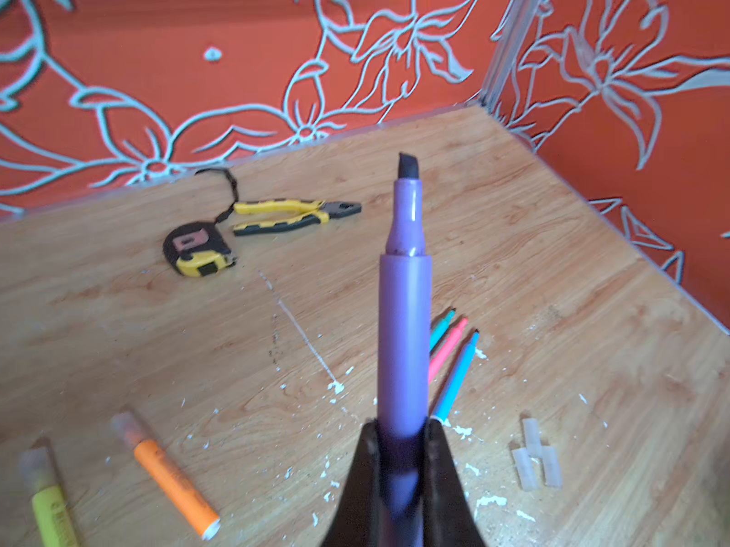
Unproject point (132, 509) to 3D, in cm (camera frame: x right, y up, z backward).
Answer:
(-19.4, -18.6, -28.8)

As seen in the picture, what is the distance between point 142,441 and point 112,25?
0.401 meters

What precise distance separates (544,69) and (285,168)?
0.558 meters

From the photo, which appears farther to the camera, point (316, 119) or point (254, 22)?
point (316, 119)

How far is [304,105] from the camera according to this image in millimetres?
523

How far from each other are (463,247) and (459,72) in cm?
40.5

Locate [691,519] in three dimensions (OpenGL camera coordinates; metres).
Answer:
(0.349, -0.247, -0.300)

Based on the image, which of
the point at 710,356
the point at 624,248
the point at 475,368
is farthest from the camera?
the point at 624,248

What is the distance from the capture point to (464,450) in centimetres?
32.3

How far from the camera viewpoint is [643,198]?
51.9 centimetres

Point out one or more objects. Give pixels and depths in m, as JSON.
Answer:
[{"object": "uncapped purple pen", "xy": [405, 332], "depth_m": 0.083}]

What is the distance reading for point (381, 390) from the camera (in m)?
0.087

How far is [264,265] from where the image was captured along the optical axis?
41.4 cm

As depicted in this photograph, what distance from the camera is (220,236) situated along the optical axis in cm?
39.6

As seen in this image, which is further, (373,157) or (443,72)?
(443,72)

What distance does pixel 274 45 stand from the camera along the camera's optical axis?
1.433 ft

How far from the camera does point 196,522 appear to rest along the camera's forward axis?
27.6cm

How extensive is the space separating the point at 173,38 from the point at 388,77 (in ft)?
1.096
